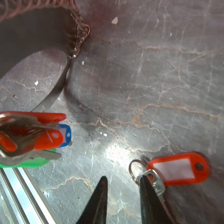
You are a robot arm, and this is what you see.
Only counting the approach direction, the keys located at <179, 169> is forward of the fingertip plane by 1.6 centimeters.
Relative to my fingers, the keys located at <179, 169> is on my right.
